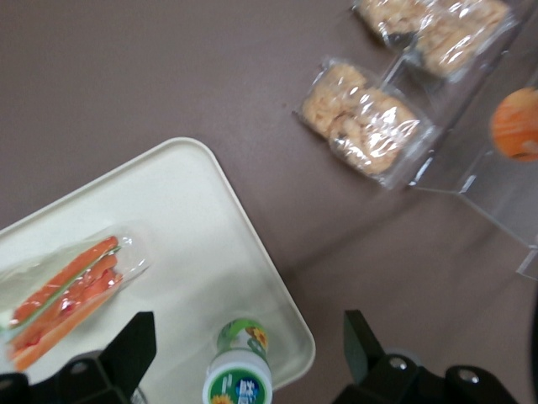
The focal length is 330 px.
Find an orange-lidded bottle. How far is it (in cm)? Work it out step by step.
Pixel: (514, 124)
Edges: (514, 92), (514, 159)
Size in the image = 159 − 92 = 67 px
Real size ≈ 4.6 cm
Depth = focal length × real size ÷ size in the image = 330 × 4.6 ÷ 67 = 22.7 cm
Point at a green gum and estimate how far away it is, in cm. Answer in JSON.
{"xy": [239, 371], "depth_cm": 24.6}
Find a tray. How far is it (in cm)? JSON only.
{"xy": [193, 219], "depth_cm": 32.0}
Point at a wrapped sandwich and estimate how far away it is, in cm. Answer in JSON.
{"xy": [63, 286], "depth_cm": 25.5}
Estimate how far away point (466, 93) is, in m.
0.32
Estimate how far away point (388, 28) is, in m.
0.29
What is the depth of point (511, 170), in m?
0.33
